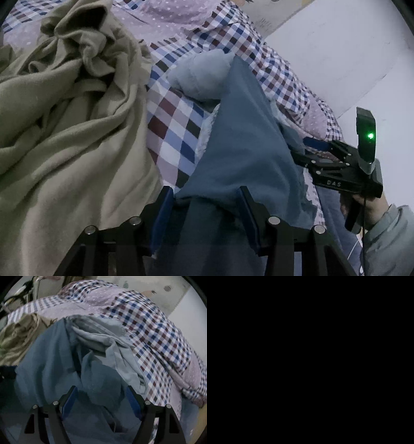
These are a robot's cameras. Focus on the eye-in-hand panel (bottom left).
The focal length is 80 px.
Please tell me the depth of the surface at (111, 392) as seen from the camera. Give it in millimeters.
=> Looks like 126 millimeters.
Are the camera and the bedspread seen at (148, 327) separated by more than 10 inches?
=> yes
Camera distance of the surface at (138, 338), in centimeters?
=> Maybe 41.0 centimeters.
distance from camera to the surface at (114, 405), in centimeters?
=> The surface at (114, 405) sits about 12.7 centimeters away.
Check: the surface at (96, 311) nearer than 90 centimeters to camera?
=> yes
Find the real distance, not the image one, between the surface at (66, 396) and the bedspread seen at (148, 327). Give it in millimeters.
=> Just about 466 millimeters.
